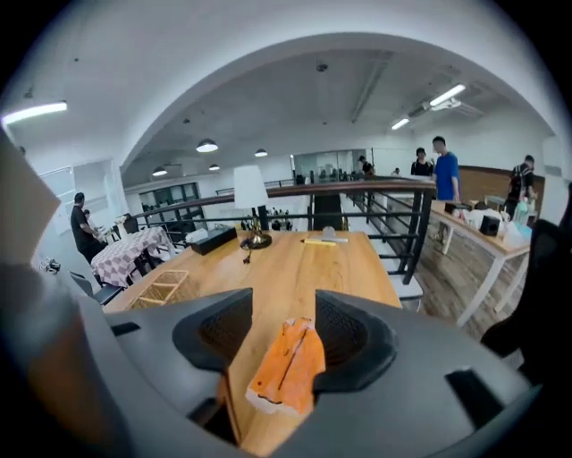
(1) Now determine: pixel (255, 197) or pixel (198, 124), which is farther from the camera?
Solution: pixel (198, 124)
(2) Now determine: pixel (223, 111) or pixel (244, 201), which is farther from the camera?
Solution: pixel (223, 111)
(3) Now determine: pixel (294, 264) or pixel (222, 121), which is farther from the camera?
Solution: pixel (222, 121)
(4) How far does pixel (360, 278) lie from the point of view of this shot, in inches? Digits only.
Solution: 14.8
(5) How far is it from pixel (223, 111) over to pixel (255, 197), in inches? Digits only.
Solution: 176.0
